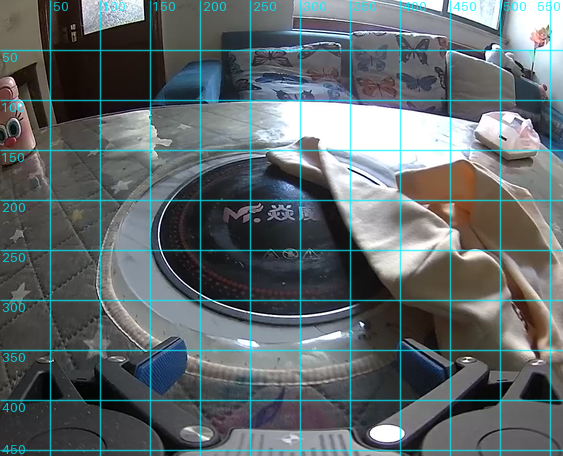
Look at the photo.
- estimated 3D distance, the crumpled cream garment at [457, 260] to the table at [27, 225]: 39.9 cm
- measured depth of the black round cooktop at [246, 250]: 25.9 cm
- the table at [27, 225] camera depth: 28.2 cm
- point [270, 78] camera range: 156.9 cm
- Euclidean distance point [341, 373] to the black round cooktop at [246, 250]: 12.5 cm
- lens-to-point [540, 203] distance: 34.1 cm
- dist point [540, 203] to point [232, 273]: 40.7 cm
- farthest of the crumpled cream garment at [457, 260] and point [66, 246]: point [66, 246]
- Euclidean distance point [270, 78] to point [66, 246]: 154.0 cm
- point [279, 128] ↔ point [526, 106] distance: 237.8 cm
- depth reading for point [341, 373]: 17.2 cm
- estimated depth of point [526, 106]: 179.5 cm
